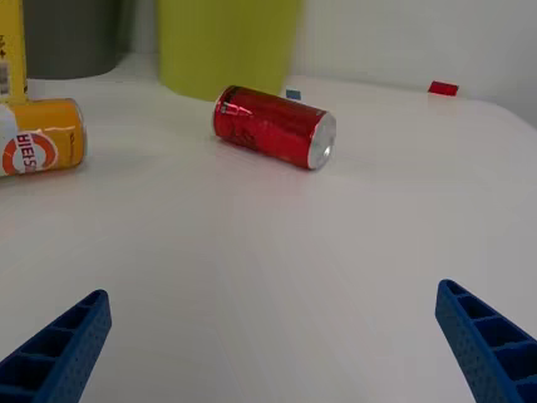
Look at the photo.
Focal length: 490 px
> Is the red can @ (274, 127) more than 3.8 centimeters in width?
yes
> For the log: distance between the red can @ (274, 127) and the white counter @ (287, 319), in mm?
~200 millimeters
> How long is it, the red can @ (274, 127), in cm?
It comes to about 11.3 centimeters.
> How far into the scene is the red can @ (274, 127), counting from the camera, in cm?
About 43.1 centimeters.
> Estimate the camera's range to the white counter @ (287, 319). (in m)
Roughly 0.267 meters.
